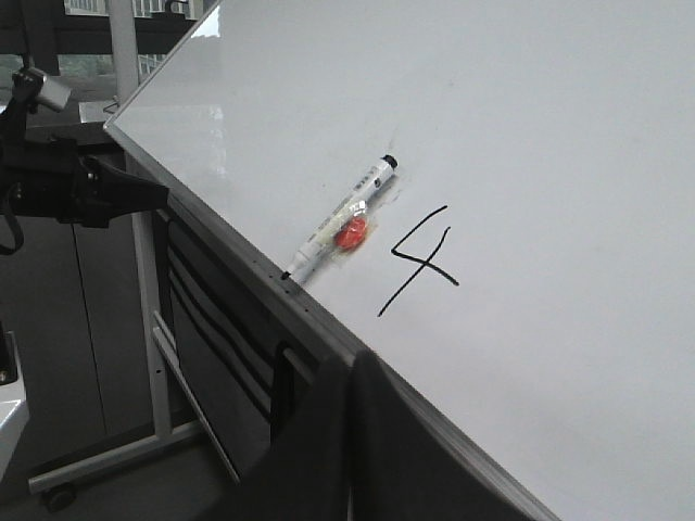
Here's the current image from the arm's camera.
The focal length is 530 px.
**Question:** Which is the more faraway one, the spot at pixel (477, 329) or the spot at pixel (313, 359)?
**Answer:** The spot at pixel (313, 359).

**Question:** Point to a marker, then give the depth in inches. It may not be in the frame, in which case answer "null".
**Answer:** (371, 182), 17 in

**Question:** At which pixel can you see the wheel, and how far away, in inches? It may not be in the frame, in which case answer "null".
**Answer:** (60, 499), 50 in

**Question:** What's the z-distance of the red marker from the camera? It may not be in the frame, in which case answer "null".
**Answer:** null

